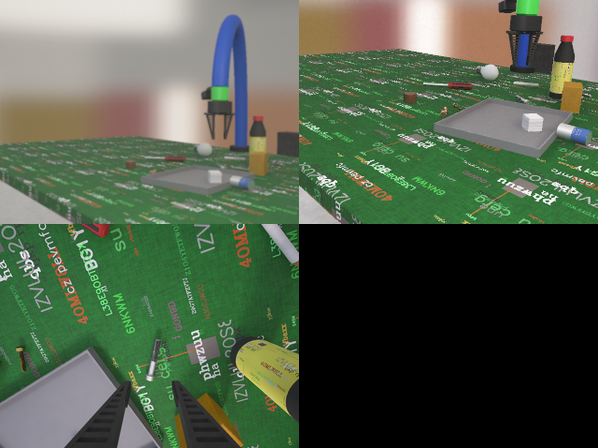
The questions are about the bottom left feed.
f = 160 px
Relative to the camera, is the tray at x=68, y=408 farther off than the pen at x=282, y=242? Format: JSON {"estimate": true}
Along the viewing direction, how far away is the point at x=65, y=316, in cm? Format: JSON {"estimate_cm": 20.4}
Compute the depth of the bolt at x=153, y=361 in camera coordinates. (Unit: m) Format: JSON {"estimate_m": 0.206}
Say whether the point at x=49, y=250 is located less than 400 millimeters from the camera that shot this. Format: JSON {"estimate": true}
